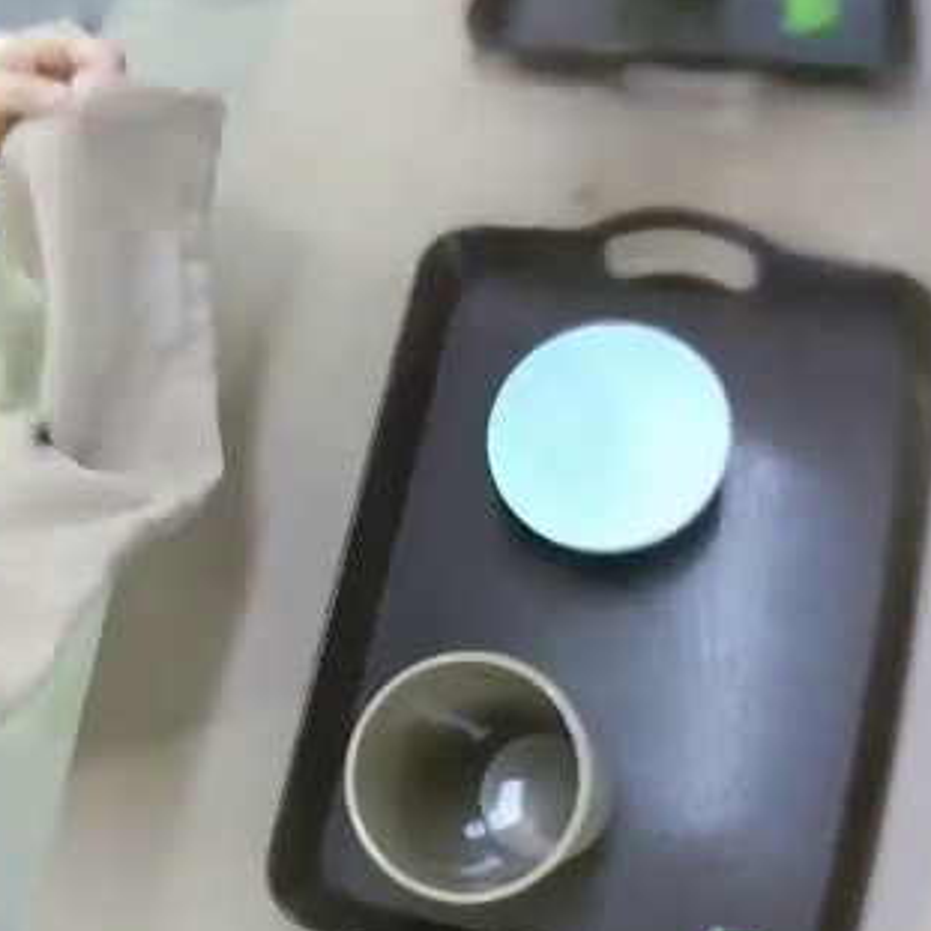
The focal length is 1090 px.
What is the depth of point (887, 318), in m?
0.50
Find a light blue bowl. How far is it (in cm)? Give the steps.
Location: (612, 426)
Edges: (489, 437), (731, 437)
Size in the image = 731 - 489 = 242 px
Physical size ≈ 11.5 cm
Distance = focal length · physical size / size in the image = 1090 · 11.5 / 242 = 51.8 cm
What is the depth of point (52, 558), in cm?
46.5
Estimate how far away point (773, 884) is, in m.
0.47
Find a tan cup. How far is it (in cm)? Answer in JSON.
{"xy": [471, 776], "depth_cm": 50.5}
